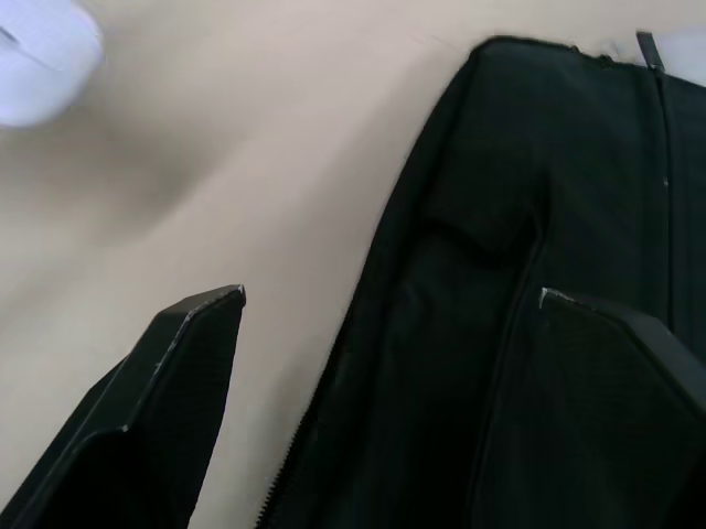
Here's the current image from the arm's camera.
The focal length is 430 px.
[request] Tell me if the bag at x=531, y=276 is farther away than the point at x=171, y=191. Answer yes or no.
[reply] no
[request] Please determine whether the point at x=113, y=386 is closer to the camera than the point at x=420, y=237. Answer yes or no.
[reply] yes
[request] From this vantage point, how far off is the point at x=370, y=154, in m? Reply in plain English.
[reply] The distance from the camera to the point at x=370, y=154 comes out to 0.197 m.
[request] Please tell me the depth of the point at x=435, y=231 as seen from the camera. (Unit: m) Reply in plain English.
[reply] From where the picture was taken, the point at x=435, y=231 is about 0.167 m away.
